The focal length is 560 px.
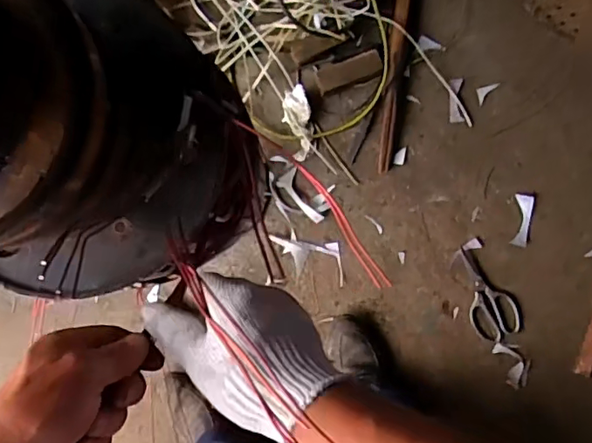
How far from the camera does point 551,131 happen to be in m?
1.150

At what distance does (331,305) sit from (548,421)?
1.700 feet

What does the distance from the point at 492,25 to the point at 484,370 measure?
69.8 cm

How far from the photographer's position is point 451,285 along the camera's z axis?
1.120 m

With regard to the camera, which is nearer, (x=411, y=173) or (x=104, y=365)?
(x=104, y=365)

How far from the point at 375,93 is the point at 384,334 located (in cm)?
48.3

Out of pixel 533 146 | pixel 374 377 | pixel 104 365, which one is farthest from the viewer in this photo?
pixel 533 146

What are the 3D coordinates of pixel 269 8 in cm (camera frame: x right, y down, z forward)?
(-5.2, -41.5, 107.8)

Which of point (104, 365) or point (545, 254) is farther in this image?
point (545, 254)

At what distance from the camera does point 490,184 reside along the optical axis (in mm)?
1133

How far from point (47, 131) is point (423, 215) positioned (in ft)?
3.229

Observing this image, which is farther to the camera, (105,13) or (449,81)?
(449,81)

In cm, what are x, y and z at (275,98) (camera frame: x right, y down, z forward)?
(-4.1, -24.9, 111.7)

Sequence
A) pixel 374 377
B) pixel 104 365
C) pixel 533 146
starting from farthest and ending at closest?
pixel 533 146 → pixel 374 377 → pixel 104 365

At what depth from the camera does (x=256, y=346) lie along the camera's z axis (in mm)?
343

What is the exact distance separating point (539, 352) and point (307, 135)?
66.4 centimetres

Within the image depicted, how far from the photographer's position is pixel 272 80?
1.108 meters

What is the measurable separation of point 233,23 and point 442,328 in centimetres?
73.0

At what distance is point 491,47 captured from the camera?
3.717ft

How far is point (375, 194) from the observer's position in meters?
1.126

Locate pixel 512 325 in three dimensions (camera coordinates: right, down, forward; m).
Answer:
(0.432, 0.208, 1.109)

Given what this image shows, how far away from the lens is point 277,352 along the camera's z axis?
0.345 meters

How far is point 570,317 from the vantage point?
1164 mm
